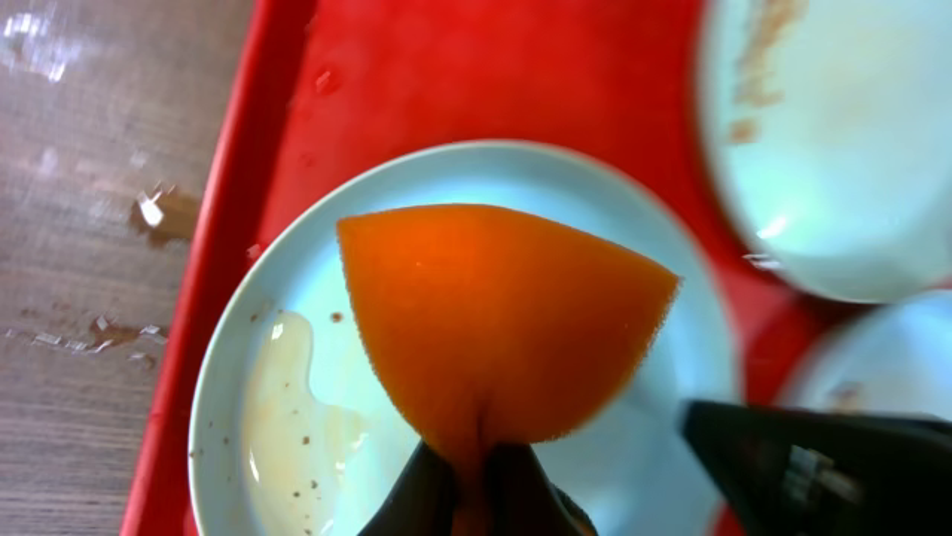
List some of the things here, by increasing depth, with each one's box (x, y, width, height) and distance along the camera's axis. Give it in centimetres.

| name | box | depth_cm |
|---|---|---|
| red tray | [122, 0, 733, 536] | 15.8 |
| white plate | [189, 141, 550, 395] | 19.6 |
| white plate | [699, 0, 253, 302] | 21.4 |
| white plate | [781, 290, 171, 130] | 23.0 |

